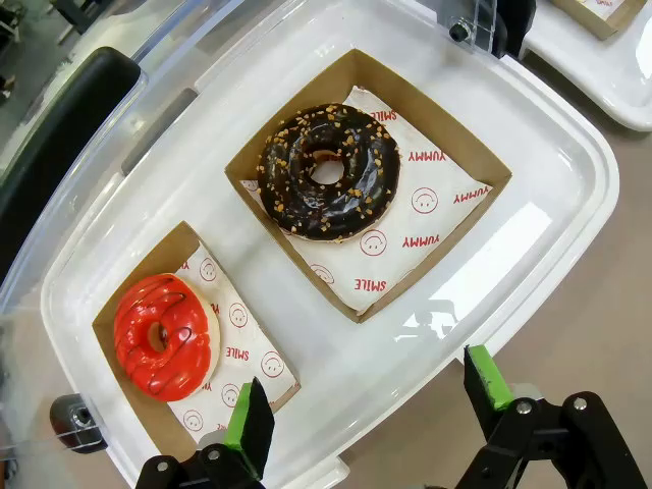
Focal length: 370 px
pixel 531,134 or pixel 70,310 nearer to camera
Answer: pixel 531,134
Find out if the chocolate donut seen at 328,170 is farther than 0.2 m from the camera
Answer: yes
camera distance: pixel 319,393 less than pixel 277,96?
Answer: yes
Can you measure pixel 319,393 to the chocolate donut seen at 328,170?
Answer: 0.151 m
